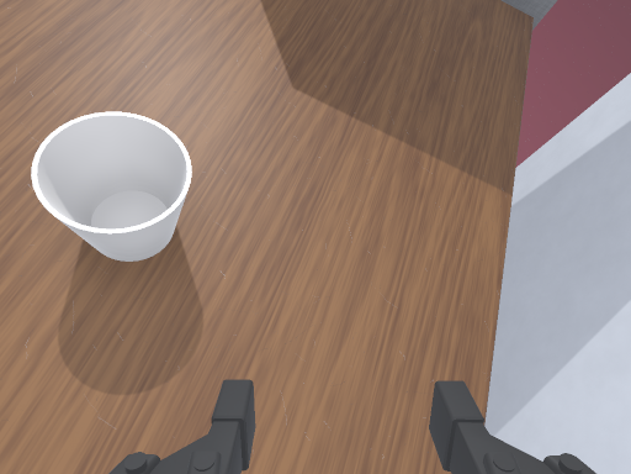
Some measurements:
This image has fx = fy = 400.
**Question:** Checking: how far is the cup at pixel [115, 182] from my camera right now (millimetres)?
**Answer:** I'd estimate 305 mm.

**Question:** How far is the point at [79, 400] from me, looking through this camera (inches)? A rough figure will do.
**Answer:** Maybe 10 in.

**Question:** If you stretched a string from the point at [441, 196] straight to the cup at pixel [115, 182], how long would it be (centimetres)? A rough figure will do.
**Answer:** 30 cm or so.

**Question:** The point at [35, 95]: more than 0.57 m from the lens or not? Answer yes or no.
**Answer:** No.

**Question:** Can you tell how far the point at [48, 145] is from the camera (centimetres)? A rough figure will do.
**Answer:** Estimated at 24 cm.

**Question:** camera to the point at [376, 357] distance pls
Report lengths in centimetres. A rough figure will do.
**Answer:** Estimated at 32 cm.

